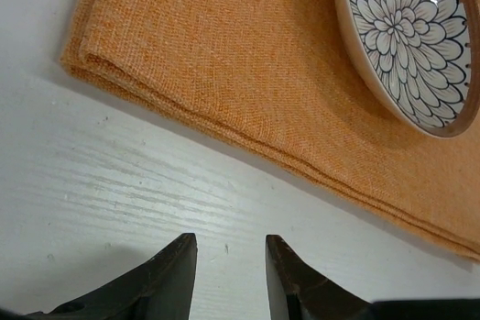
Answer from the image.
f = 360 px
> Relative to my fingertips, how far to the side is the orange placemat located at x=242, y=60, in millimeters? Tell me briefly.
Around 2mm right.
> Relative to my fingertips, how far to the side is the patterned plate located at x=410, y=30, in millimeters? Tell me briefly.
Around 150mm right.
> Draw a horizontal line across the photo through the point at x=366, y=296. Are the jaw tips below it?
No.
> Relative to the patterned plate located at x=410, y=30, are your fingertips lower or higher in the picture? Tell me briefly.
The fingertips are lower in the picture.
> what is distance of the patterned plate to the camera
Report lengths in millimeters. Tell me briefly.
316mm, roughly.
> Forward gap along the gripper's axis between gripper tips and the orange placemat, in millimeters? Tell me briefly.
The orange placemat is 113mm ahead.
